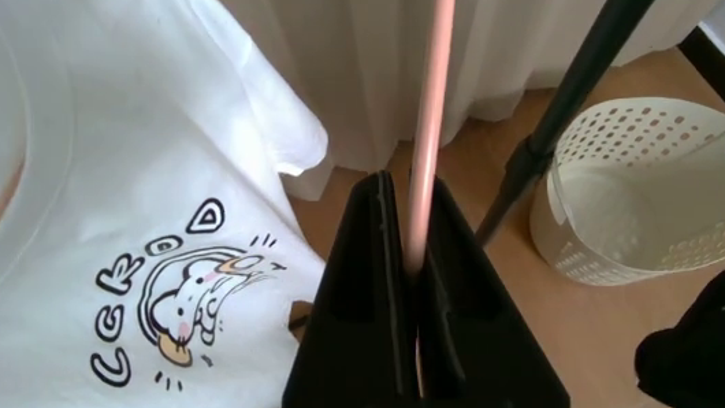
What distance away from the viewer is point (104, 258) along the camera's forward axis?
29.3cm

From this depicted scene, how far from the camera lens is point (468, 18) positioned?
786mm

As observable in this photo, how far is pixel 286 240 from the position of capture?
18.06 inches

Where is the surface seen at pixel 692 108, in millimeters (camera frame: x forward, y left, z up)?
(925, -688, 198)

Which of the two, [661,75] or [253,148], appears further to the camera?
[661,75]

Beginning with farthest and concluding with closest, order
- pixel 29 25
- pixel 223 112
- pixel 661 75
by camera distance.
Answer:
pixel 661 75 → pixel 223 112 → pixel 29 25

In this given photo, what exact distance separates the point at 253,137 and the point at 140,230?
0.132 meters

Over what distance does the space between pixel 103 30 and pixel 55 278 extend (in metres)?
0.144

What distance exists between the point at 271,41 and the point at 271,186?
0.346 metres

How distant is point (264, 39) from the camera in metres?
0.686

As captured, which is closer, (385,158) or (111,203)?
(111,203)

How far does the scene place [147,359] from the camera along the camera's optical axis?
1.181ft

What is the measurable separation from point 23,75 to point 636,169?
1272 millimetres

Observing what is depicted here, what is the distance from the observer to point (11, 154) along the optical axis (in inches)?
8.23

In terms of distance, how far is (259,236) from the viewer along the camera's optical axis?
1.346 feet

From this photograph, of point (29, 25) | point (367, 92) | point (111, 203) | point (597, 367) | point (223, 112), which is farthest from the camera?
point (597, 367)

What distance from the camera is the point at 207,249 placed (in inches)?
15.05

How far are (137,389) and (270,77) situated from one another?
0.267 meters

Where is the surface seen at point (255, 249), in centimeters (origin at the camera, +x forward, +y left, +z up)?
(41.8, 10.0, -4.2)

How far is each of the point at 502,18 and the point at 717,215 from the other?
616 mm

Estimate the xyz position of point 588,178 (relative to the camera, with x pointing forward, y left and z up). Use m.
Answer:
(1.195, -0.605, 0.069)

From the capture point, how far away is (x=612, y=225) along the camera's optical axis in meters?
1.149
